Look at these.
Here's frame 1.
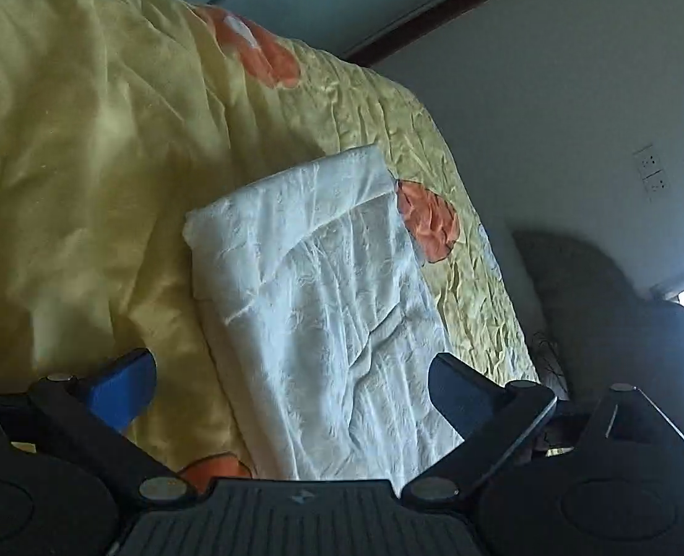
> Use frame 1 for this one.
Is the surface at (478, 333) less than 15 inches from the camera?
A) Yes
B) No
B)
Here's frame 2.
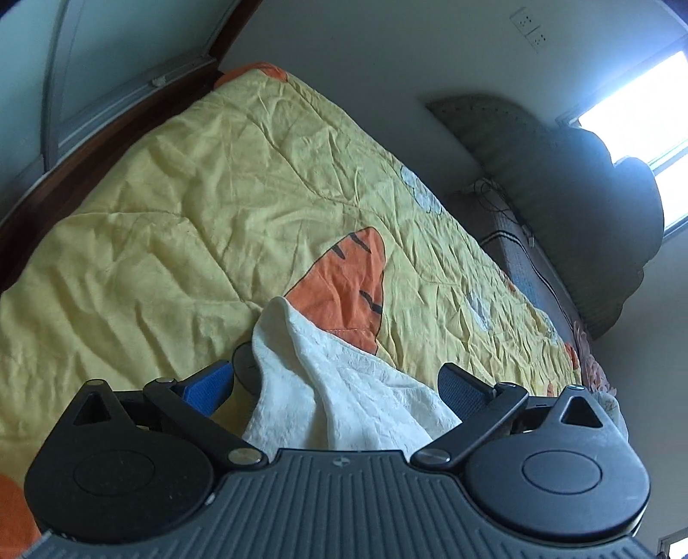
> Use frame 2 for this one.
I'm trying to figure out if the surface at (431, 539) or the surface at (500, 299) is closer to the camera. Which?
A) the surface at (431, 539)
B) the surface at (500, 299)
A)
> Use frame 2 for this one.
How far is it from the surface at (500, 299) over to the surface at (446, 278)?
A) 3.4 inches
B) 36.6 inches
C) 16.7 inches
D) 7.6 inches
D)
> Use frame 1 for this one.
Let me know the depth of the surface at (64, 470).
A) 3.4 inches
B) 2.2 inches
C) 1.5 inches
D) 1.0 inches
B)
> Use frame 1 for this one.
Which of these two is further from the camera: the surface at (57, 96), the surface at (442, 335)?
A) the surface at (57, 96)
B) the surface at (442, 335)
B)
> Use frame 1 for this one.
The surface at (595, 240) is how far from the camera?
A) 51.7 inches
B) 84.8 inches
A)
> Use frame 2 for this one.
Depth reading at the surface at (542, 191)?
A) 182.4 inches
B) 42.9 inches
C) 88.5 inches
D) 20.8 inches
B)
